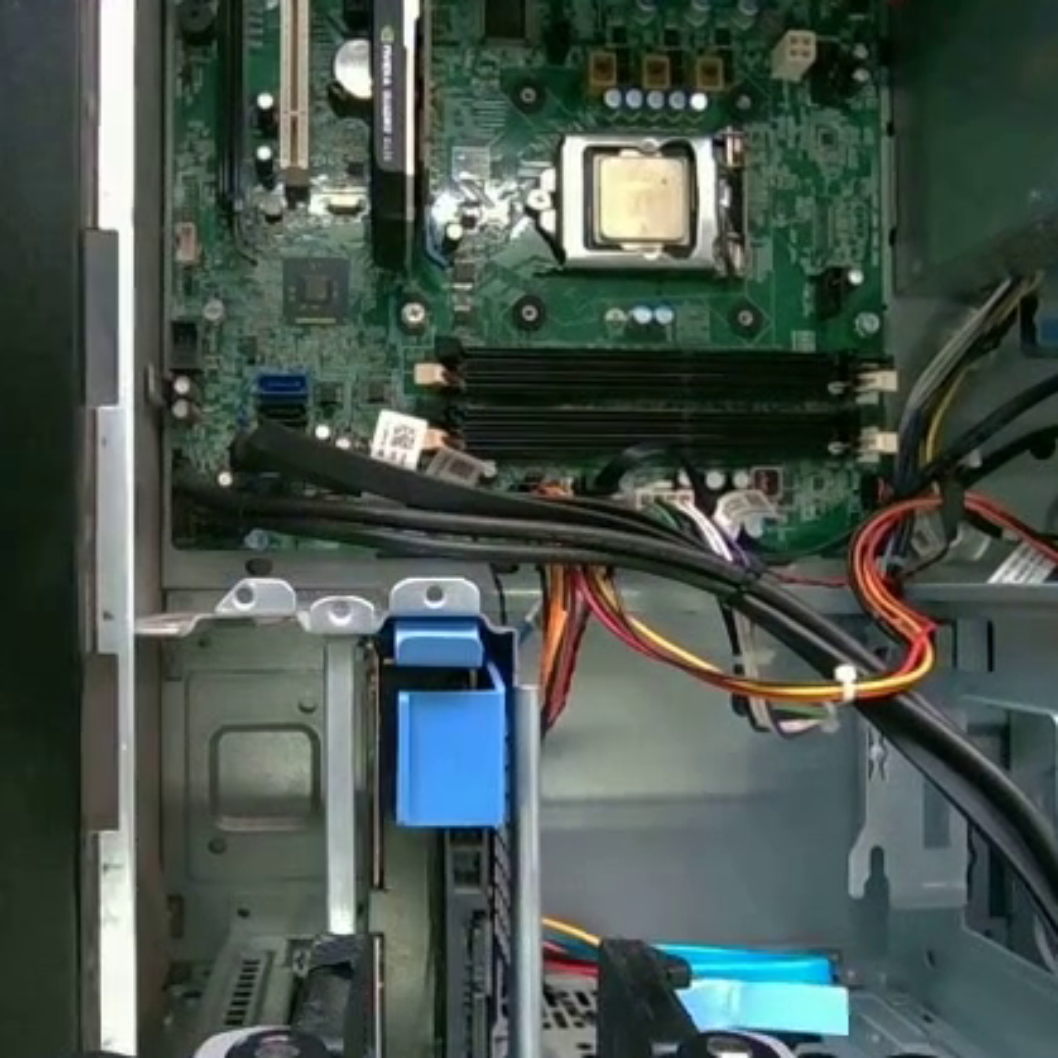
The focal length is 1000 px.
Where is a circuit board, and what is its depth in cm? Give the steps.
Location: (304, 329)
Endpoints: (172, 219), (882, 219)
Size in pixels = 882 - 172 = 710 px
Physical size ≈ 24.4 cm
Depth = focal length * physical size / size in pixels = 1000 * 24.4 / 710 = 34.4 cm
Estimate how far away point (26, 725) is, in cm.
17.1
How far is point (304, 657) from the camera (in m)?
0.343
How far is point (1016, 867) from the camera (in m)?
0.237
